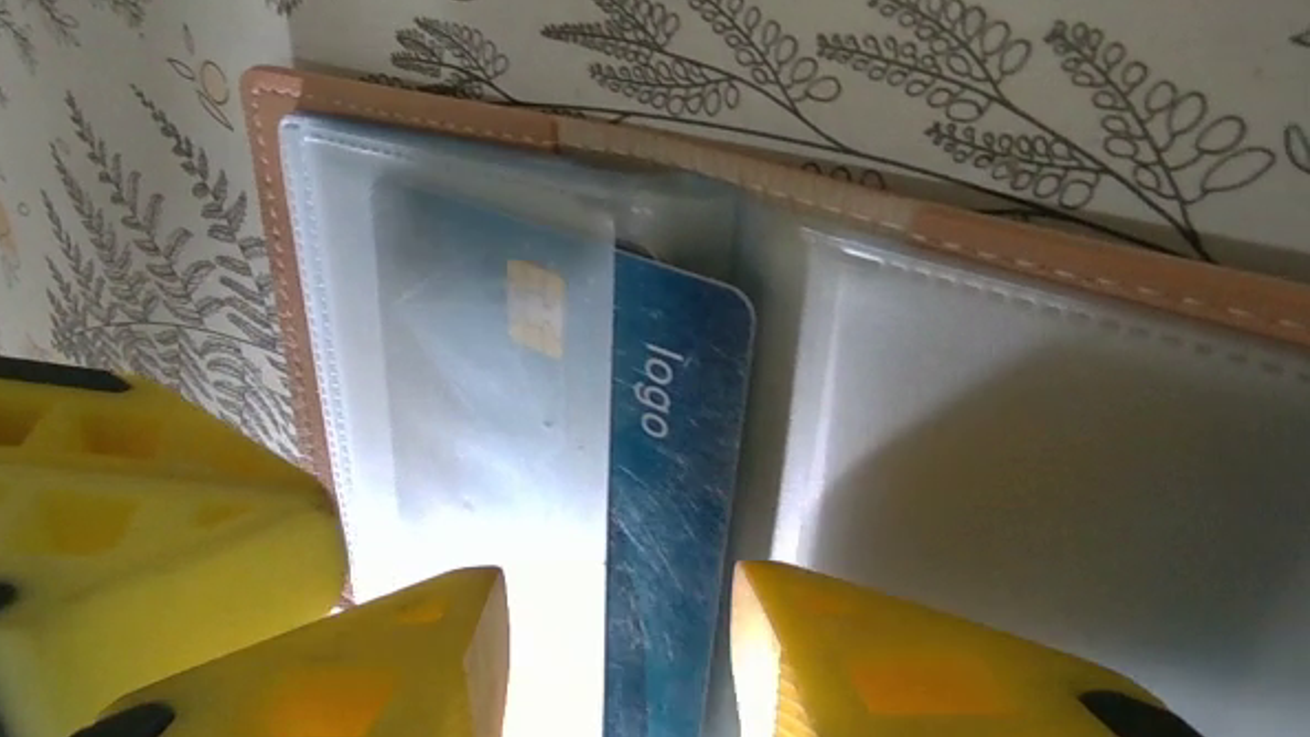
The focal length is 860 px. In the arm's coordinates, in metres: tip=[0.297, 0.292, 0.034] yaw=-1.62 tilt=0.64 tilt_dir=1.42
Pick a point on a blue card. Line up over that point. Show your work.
Blue card: pixel (675, 479)
Where the gripper would land: (685, 540)
Gap right in the image: about -0.001 m
Gap up in the image: about 0.009 m
Image right, in the arm's axes = (cos(yaw), sin(yaw)) = (cos(-1.62), sin(-1.62)) = (-0.049, -0.999)
Image up, in the arm's axes = (-sin(yaw), cos(yaw)) = (0.999, -0.049)
Move = gap right * image right + gap up * image up = -0.001 * (-0.049, -0.999) + 0.009 * (0.999, -0.049) = (0.009, 0.001) m
Target = tip + move = (0.297, 0.292) + (0.009, 0.001) = (0.306, 0.293) m
Distance to move = sqrt(0.009^2 + 0.001^2) = 0.009 m
Lined up already (within 0.02 m)? 0.009 < 0.02, so yes
